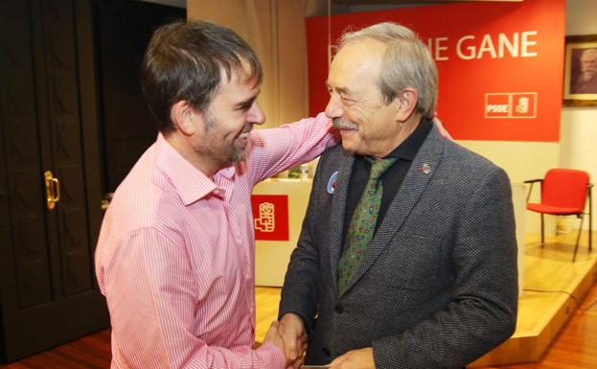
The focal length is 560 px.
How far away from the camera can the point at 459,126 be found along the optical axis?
19.6 feet

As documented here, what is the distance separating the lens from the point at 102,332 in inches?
177

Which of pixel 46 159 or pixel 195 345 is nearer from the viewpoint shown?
pixel 195 345

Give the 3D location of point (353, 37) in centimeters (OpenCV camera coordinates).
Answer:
(15, -40, 154)

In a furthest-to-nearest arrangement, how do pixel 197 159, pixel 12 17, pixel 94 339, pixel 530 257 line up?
1. pixel 530 257
2. pixel 94 339
3. pixel 12 17
4. pixel 197 159

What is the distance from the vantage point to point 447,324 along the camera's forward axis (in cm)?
142

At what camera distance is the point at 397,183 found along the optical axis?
1.58 meters

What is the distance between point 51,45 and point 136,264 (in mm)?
3255

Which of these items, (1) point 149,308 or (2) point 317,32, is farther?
(2) point 317,32

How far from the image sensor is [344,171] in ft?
5.56

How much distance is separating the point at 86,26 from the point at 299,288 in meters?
3.24

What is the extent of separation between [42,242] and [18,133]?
80cm

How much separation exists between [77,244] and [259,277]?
4.96 ft

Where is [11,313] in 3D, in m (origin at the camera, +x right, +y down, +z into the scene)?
(-1.98, 0.89, 3.87)

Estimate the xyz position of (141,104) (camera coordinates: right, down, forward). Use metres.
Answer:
(-1.71, -0.87, 6.11)

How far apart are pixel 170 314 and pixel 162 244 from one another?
0.50 ft

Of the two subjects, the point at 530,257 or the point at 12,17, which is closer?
the point at 12,17

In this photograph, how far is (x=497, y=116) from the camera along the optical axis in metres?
5.77

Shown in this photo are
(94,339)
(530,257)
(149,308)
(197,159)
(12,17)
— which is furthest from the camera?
(530,257)

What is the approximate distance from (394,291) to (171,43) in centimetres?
85

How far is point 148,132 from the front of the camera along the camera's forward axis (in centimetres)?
620

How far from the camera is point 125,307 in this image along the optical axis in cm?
123

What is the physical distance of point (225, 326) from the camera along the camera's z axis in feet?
4.80
